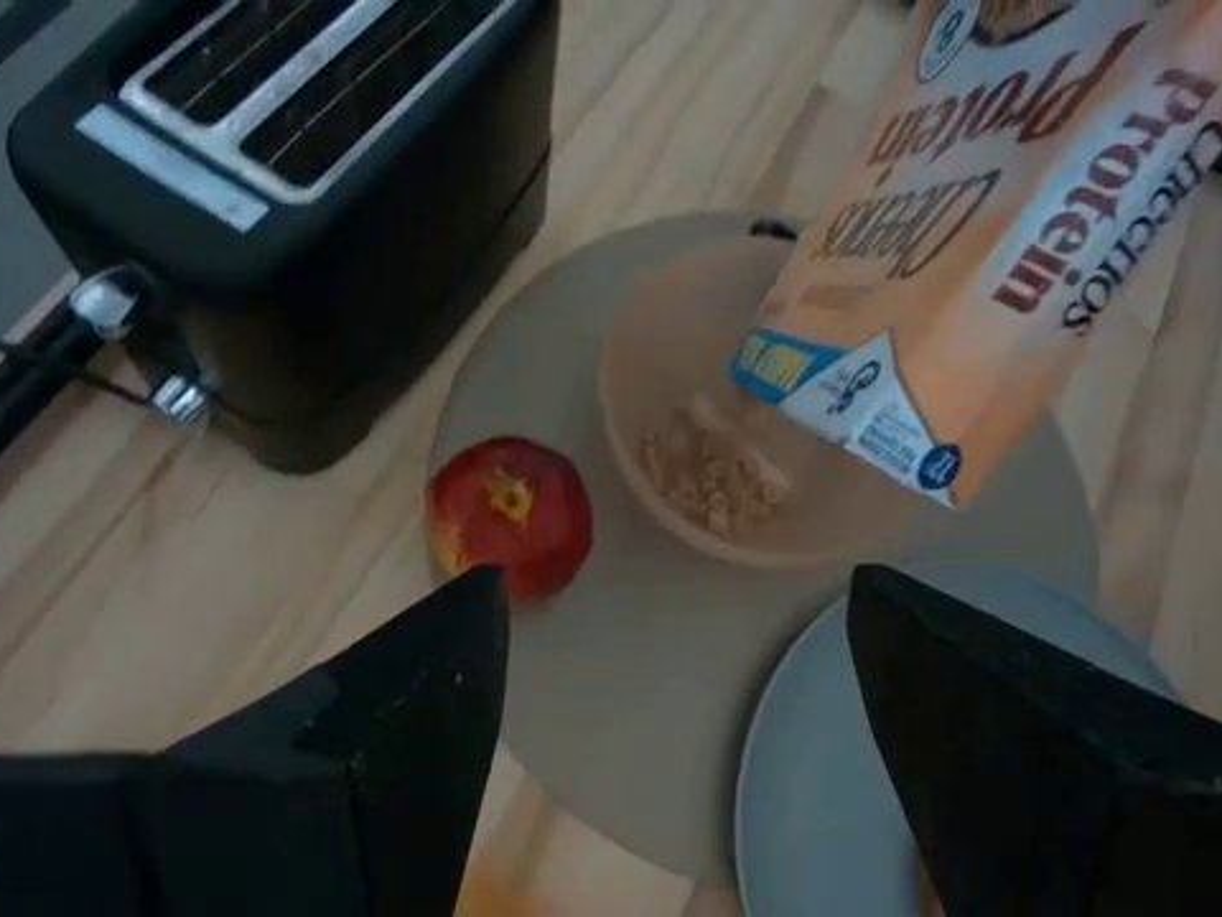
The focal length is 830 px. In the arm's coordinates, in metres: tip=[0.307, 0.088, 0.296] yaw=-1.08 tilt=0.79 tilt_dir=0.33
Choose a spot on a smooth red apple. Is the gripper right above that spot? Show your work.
Smooth red apple: at (507, 513)
Going straight down, the gripper lands at: (537, 779)
Offset right in the image ≈ -0.023 m
Offset up in the image ≈ 0.097 m
Image right, in the arm's axes = (cos(yaw), sin(yaw)) = (cos(-1.08), sin(-1.08)) = (0.471, -0.882)
Image up, in the arm's axes = (-sin(yaw), cos(yaw)) = (0.882, 0.471)
Move = offset right · image right + offset up · image up = -0.023 · (0.471, -0.882) + 0.097 · (0.882, 0.471) = (0.075, 0.066) m
Target = tip + move = (0.307, 0.088) + (0.075, 0.066) = (0.382, 0.154) m
Distance to move = √(0.075² + 0.066²) = 0.100 m
Lined up (within 0.02 m)? 0.100 ≥ 0.02, so no
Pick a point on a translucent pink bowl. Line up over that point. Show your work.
Translucent pink bowl: at (780, 447)
Going straight down, the gripper lands at: (537, 779)
Offset right in the image ≈ 0.115 m
Offset up in the image ≈ 0.161 m
Image right, in the arm's axes = (cos(yaw), sin(yaw)) = (cos(-1.08), sin(-1.08)) = (0.471, -0.882)
Image up, in the arm's axes = (-sin(yaw), cos(yaw)) = (0.882, 0.471)
Move = offset right · image right + offset up · image up = 0.115 · (0.471, -0.882) + 0.161 · (0.882, 0.471) = (0.196, -0.026) m
Target = tip + move = (0.307, 0.088) + (0.196, -0.026) = (0.503, 0.062) m
Distance to move = √(0.196² + (-0.026)²) = 0.198 m
Lined up before the move (within 0.02 m)? 0.198 ≥ 0.02, so no
